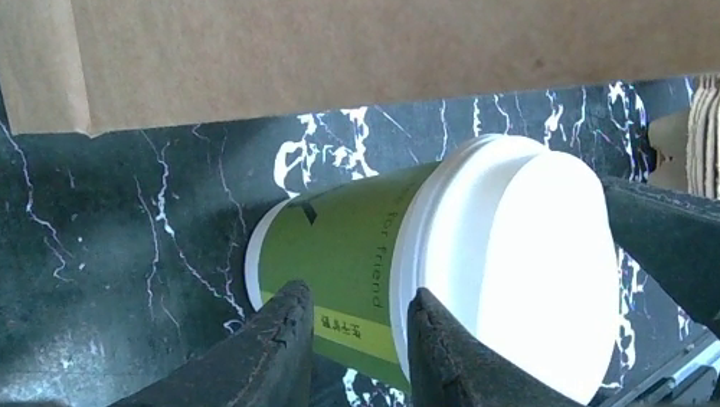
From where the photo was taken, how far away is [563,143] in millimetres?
399

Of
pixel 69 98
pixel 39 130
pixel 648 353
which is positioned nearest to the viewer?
pixel 69 98

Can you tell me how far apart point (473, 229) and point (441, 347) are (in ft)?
0.213

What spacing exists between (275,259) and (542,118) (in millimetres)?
222

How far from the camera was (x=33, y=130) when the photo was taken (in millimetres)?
186

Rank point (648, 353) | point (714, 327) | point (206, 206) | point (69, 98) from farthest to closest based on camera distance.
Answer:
1. point (648, 353)
2. point (206, 206)
3. point (714, 327)
4. point (69, 98)

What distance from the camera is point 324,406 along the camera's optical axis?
276mm

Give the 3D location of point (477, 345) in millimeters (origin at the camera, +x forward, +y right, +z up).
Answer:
(102, 19, -24)

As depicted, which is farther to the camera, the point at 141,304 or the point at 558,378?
the point at 141,304

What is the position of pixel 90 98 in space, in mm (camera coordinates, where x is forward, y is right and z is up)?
(149, -64, 25)

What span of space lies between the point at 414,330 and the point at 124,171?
0.139m

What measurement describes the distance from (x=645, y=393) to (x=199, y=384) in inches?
18.21

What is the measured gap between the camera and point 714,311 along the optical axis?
202mm

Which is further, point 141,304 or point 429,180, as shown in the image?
point 141,304

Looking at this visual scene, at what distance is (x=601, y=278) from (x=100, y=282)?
0.167 meters

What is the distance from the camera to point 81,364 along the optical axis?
210 mm

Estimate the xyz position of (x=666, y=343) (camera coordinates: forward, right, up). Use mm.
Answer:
(491, 246, -112)

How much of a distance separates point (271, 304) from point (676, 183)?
16.16 inches

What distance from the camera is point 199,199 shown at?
23.9 centimetres

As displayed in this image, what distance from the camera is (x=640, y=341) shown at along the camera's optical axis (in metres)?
0.463

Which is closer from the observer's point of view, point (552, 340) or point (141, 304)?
point (552, 340)

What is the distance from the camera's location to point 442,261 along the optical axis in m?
0.160

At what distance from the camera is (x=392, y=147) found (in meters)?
0.304
